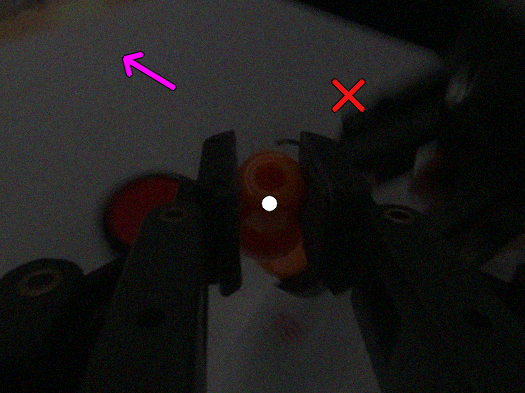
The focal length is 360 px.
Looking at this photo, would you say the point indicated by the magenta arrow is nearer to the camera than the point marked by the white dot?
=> Nope
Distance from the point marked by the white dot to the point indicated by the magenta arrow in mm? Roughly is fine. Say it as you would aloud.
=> Three hundred eight millimetres
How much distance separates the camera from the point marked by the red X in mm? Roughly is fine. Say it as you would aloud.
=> Three hundred sixty-two millimetres
